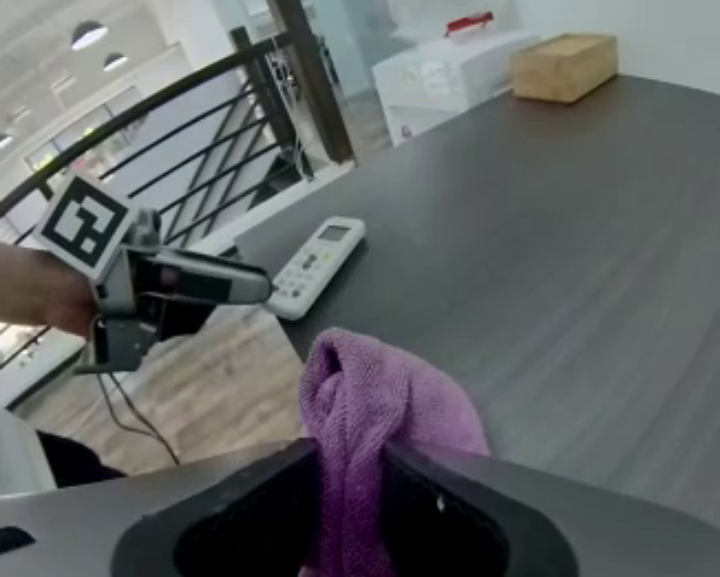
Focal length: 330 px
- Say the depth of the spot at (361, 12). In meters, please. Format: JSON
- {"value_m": 3.231}
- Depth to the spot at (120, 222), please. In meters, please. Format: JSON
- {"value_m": 0.204}
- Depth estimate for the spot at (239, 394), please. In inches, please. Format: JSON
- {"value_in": 47.7}
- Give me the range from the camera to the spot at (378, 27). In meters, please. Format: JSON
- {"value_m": 3.211}
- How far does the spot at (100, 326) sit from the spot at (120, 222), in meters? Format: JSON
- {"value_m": 0.090}
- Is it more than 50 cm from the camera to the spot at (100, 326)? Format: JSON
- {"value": false}
